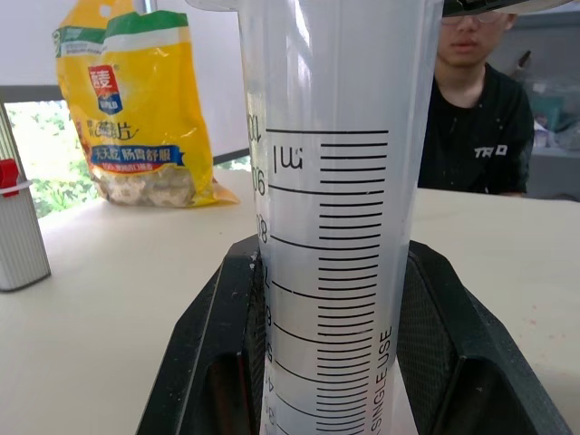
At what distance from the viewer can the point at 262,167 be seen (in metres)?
0.070

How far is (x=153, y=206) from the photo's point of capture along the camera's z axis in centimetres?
48.7

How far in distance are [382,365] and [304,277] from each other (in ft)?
0.099

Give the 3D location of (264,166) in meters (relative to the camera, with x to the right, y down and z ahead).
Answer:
(-0.005, -0.011, 0.070)

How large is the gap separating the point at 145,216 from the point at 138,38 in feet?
0.701

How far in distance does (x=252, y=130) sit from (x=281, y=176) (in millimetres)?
12

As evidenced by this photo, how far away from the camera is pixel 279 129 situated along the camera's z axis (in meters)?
0.065

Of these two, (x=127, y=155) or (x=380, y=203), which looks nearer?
(x=380, y=203)

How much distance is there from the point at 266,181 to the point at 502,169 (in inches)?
40.06

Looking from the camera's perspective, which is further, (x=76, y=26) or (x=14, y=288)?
(x=76, y=26)

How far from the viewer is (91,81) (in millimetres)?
413

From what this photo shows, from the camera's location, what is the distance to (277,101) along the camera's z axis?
6.4 cm

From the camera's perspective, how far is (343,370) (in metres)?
0.078

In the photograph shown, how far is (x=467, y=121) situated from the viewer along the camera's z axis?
0.877 metres

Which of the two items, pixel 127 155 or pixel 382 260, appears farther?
pixel 127 155

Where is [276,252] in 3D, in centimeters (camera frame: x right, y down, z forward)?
(-0.3, 0.7, 7.4)

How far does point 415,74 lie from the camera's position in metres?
0.063

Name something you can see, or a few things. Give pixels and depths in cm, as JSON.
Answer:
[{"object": "graduated barrel", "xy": [330, 227], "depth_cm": 6.7}, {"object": "dark shirt", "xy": [476, 135], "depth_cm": 88.5}]
